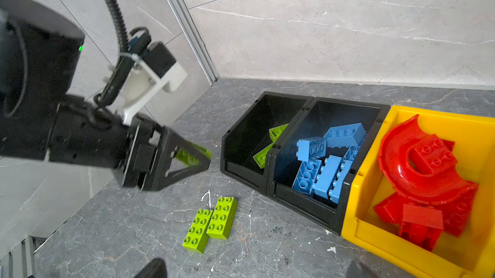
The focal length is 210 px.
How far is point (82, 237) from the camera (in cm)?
48.1
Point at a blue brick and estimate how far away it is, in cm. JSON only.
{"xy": [325, 177], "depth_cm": 31.0}
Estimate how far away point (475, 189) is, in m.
0.233
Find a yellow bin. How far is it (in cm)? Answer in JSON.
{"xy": [457, 268], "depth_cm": 19.1}
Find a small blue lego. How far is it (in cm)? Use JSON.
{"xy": [346, 135], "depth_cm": 34.6}
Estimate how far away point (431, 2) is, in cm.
35.3
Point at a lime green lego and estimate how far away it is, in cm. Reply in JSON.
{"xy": [220, 224], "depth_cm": 34.5}
